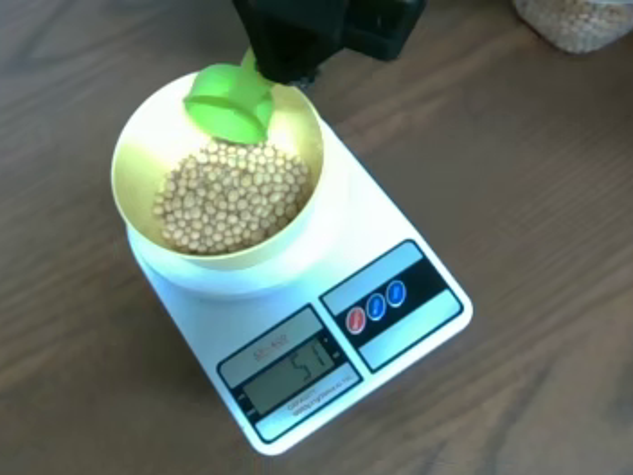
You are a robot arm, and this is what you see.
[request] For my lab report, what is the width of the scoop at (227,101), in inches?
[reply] around 1.7 in
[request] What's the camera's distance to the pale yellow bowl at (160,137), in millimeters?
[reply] around 346 mm
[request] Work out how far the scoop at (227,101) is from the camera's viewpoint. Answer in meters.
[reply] around 0.285 m
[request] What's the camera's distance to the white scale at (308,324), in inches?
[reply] around 13.5 in
